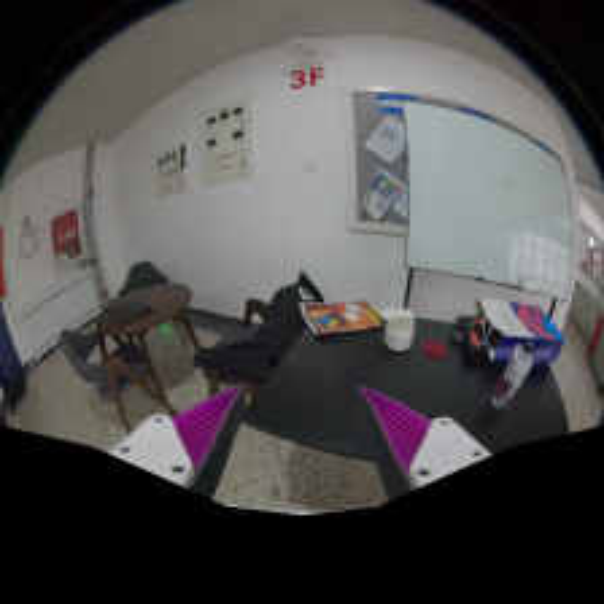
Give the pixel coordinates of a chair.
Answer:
(87, 362)

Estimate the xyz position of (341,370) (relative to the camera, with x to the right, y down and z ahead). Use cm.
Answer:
(10.2, 18.3, 60.0)

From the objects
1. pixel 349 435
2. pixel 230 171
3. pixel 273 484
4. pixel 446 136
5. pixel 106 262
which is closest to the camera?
pixel 349 435

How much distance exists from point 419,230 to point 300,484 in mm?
1382

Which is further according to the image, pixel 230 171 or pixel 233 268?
pixel 233 268

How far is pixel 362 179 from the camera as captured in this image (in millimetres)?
1322

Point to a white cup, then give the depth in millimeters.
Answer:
(400, 330), 626 millimeters

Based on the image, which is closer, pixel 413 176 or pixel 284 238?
pixel 413 176

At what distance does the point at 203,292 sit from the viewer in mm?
2264

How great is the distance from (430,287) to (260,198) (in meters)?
1.383

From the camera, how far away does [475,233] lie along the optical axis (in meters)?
0.855

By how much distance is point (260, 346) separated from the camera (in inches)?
35.79

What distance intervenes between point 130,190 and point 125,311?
2123 millimetres

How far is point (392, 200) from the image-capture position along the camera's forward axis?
51.68 inches

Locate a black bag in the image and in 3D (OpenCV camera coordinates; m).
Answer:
(262, 335), at (-0.160, 0.139, 0.941)

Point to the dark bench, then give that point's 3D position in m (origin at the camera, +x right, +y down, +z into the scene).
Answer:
(338, 378), at (0.091, 0.197, 0.573)

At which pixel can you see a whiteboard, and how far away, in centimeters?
(489, 195), 75.9 centimeters

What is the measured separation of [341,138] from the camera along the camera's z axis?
4.145 ft

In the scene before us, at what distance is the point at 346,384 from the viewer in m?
0.552

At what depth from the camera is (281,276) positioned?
1.849 metres

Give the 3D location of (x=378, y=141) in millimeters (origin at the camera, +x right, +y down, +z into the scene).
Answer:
(479, -1001, 1169)

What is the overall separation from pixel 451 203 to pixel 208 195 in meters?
1.819

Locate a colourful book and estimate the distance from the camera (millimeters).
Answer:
[343,319], 833 millimeters
